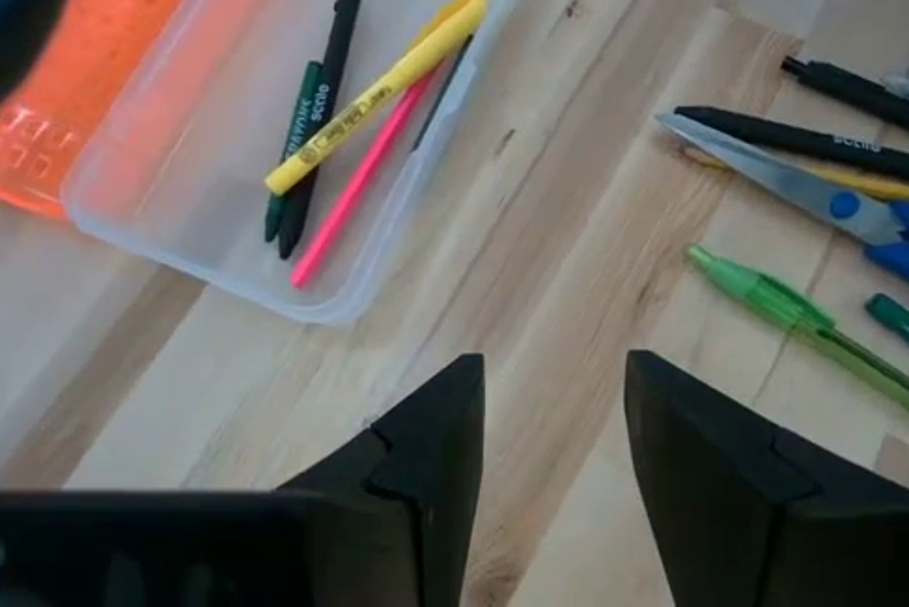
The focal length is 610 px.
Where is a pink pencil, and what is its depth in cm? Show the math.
Position in the image: (396, 124)
Opposite edges: (295, 286), (429, 72)
Size in pixels = √((429 - 295)² + (286 - 72)²) = 252 px
Actual size ≈ 11.1 cm
Distance from the camera = focal length · actual size / size in pixels = 610 · 11.1 / 252 = 26.9 cm
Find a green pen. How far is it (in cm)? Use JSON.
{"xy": [749, 286], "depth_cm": 22.8}
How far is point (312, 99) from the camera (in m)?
0.271
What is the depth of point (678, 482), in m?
0.080
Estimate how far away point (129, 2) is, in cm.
31.6
